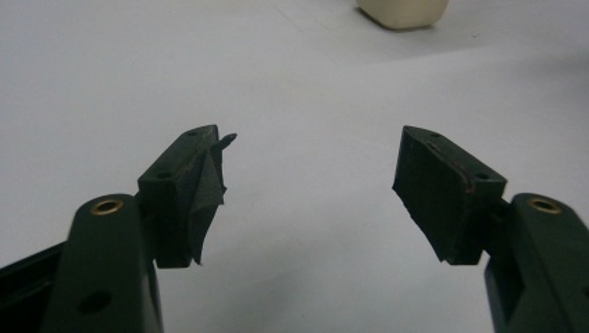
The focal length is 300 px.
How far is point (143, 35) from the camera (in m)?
0.262
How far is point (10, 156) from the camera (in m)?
0.160
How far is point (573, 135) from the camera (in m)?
0.230
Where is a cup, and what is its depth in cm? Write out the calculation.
Pixel: (404, 13)
Edge pixels: (366, 15), (442, 15)
Apparent span = 442 - 366 = 76 px
Physical span ≈ 8.1 cm
Distance from the camera = focal length × physical span / apparent span = 300 × 8.1 / 76 = 32.0 cm
